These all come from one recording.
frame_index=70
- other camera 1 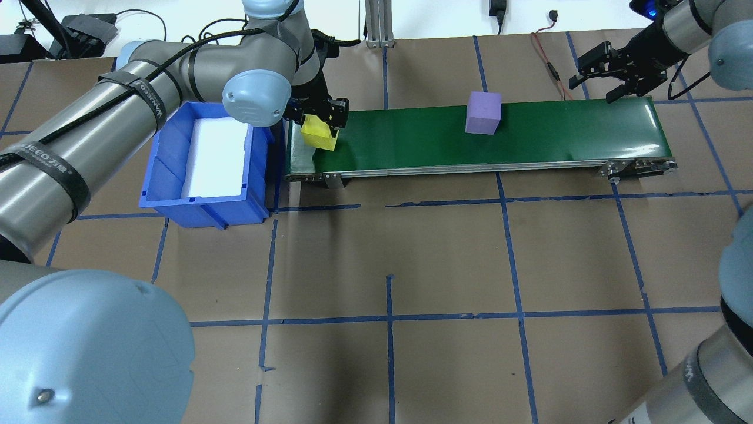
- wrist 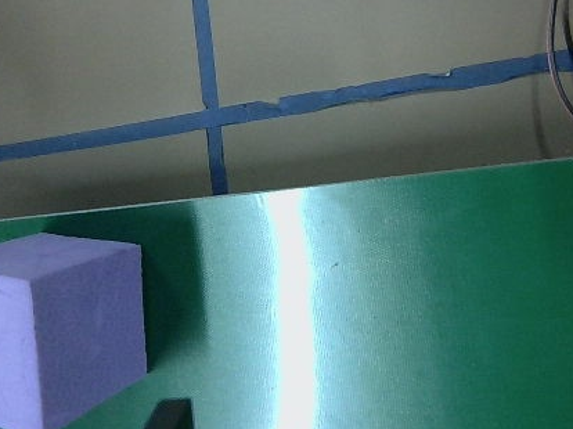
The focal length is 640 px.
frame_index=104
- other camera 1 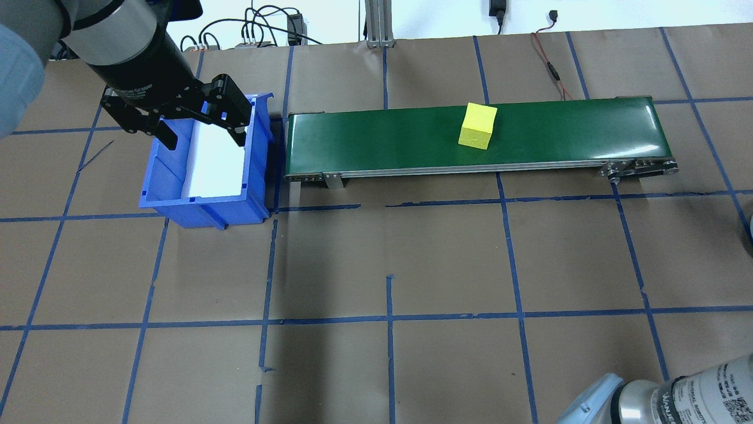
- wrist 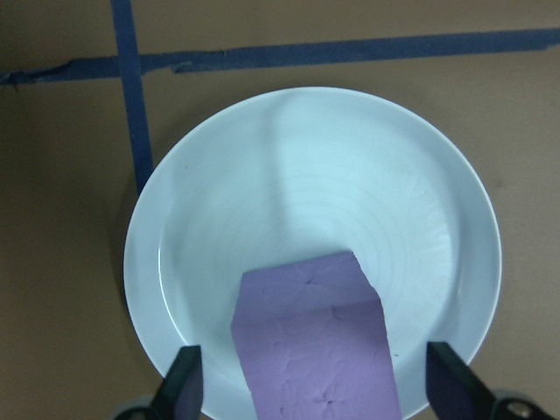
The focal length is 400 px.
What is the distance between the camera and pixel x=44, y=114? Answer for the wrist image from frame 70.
~41.5 cm
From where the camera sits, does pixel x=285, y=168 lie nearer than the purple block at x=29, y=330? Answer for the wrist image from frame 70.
No
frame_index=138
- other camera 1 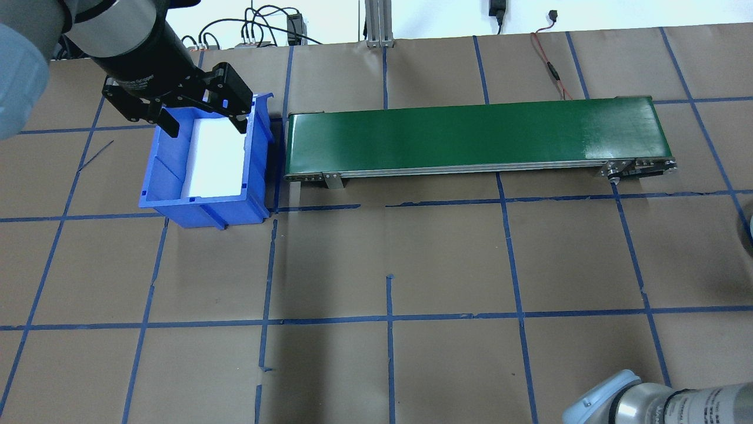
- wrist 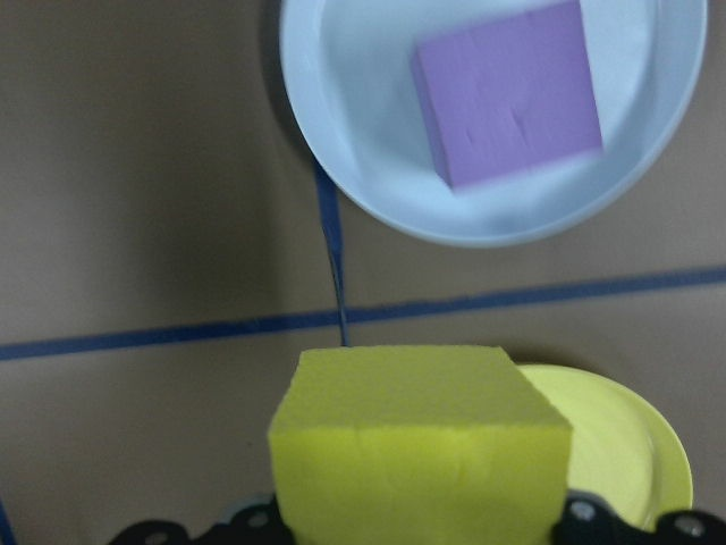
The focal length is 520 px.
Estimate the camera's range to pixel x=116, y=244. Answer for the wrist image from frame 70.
~29.3 cm
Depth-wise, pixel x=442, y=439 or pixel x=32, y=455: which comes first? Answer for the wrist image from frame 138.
Pixel x=442, y=439
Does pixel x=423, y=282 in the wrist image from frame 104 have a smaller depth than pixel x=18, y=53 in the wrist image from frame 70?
Yes
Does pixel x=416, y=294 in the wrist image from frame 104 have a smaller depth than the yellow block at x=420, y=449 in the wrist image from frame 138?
No
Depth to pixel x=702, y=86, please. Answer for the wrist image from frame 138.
~26.5 cm
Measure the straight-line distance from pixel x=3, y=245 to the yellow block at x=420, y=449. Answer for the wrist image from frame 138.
~28.7 cm
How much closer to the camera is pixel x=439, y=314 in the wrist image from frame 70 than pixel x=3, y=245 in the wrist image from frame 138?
6.2 cm
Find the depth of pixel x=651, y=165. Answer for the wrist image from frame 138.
~27.6 cm
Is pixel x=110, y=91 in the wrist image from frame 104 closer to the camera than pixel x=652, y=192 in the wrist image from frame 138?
Yes
